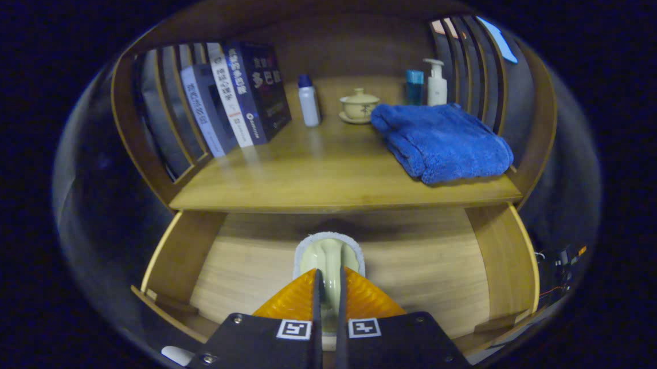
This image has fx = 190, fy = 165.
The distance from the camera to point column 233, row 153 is 348 millimeters.
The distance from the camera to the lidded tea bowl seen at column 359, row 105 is 327 millimeters.
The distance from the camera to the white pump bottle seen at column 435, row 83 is 291 millimeters.
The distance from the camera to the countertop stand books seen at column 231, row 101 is 287 millimeters.
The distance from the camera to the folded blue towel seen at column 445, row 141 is 178 millimeters.
